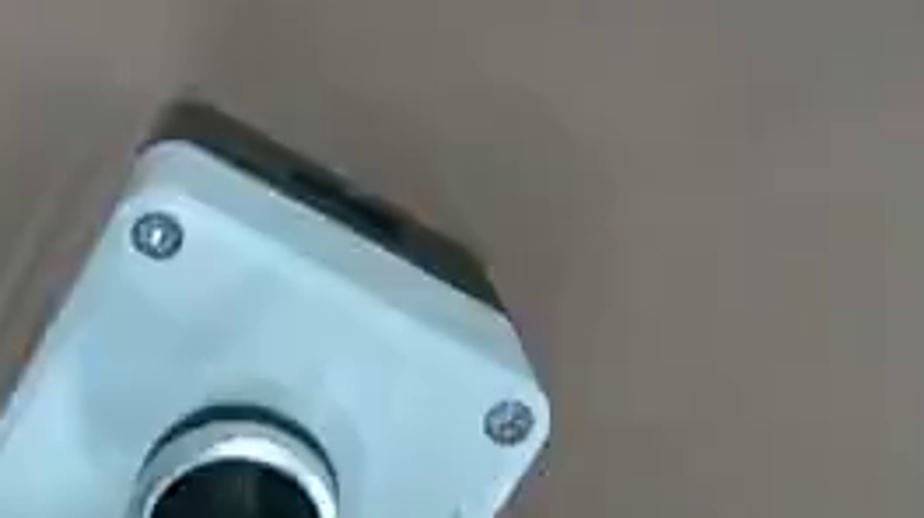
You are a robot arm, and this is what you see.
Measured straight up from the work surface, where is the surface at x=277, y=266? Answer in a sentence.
Relative to the work surface, the height of the surface at x=277, y=266 is 0.069 m.
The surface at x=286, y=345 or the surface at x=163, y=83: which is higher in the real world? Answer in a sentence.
Of the surface at x=286, y=345 and the surface at x=163, y=83, the surface at x=286, y=345 is higher.
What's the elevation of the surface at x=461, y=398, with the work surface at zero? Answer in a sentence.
The surface at x=461, y=398 is 0.068 m above the work surface.
